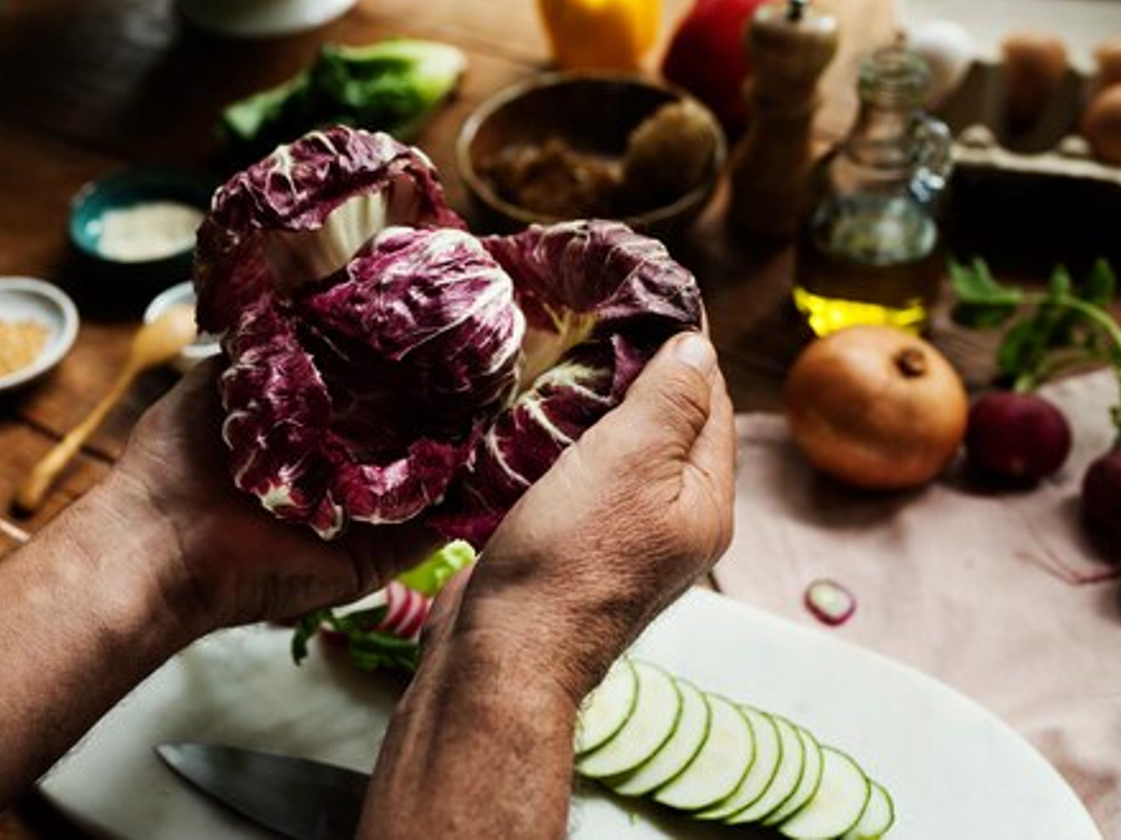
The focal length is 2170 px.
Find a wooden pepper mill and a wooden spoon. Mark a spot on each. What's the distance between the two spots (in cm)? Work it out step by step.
Wooden pepper mill: at (780, 113), depth ≈ 120.9 cm
Wooden spoon: at (139, 361), depth ≈ 119.4 cm
Difference in the image plane ≈ 38.2 cm
Depth difference = 120.9 − 119.4 = 1.5 cm
Total distance = √(difference in the image plane² + depth difference²) = √(38.2² + 1.5²) = 38.2 cm
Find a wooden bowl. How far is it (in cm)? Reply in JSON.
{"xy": [583, 131], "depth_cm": 129.1}
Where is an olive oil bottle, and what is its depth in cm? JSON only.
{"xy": [877, 208], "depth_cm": 117.2}
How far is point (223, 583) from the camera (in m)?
1.00
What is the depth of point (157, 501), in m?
1.00
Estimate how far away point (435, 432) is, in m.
0.98
